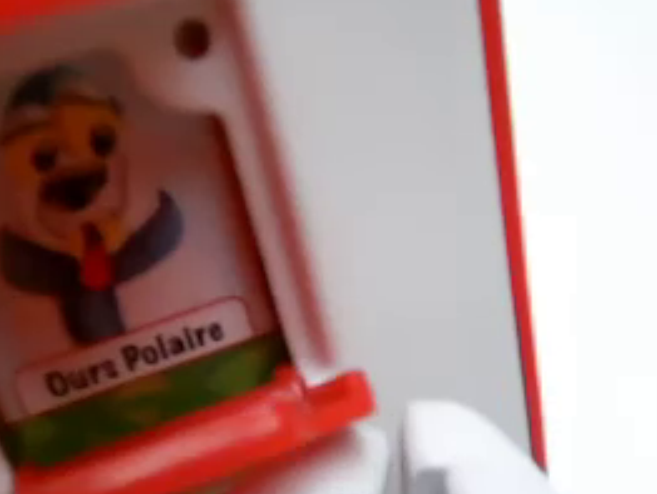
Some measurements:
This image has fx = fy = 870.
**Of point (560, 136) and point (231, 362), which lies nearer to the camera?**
point (231, 362)

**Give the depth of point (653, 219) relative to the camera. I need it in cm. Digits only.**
14.0

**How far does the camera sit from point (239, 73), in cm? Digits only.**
6.4

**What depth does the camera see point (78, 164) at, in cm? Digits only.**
6.8

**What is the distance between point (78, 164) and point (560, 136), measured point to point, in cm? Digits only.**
9.7

